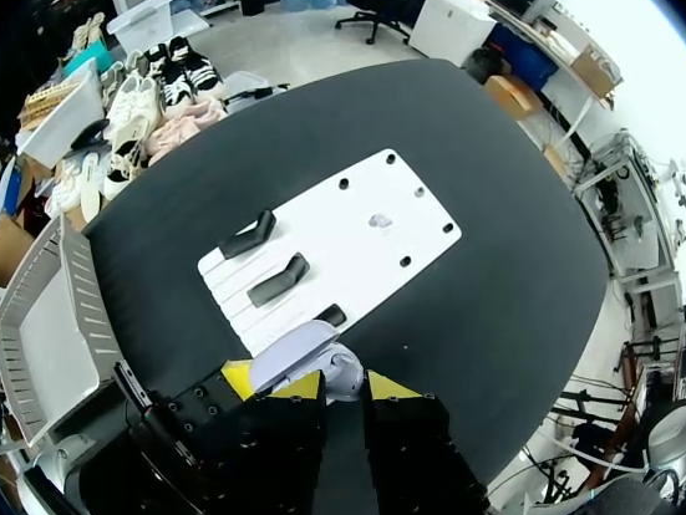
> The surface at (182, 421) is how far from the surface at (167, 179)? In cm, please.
32.8 centimeters.
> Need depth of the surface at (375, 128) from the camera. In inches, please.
14.5 inches.
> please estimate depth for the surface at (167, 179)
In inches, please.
12.0 inches.
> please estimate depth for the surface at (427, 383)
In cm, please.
27.8 centimeters.
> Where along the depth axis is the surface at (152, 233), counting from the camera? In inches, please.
11.1 inches.
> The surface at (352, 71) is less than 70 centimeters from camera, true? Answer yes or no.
Yes.
